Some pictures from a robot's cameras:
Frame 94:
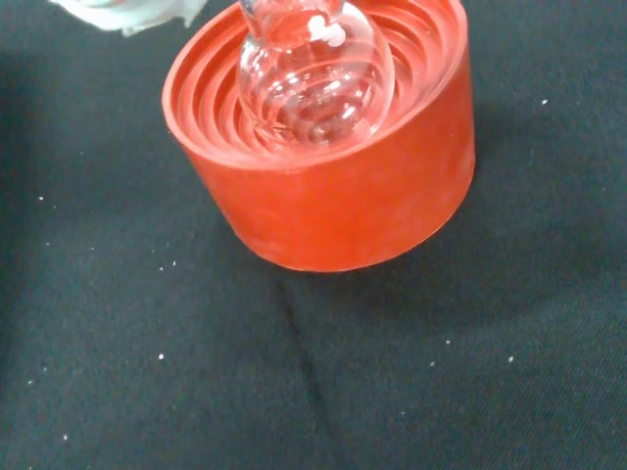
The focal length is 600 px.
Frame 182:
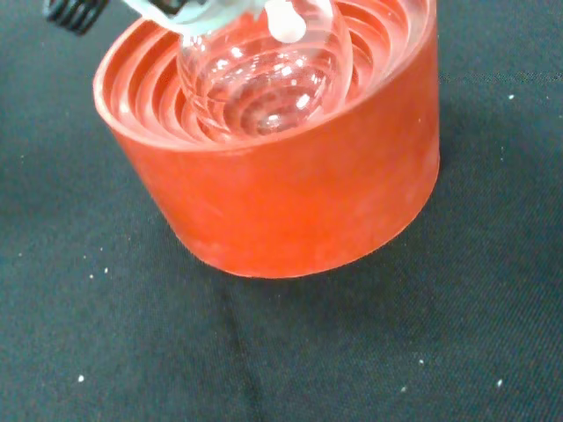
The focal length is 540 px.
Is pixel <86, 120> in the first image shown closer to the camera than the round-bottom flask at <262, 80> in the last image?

No.

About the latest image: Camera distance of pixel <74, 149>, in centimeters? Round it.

22 centimetres.

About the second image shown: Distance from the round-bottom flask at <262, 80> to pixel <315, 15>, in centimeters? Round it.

2 centimetres.

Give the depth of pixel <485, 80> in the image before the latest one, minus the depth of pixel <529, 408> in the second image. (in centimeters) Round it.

11 centimetres.

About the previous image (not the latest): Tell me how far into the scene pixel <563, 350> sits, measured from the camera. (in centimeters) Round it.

16 centimetres.

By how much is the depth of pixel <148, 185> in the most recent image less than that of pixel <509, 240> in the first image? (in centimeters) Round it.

3 centimetres.

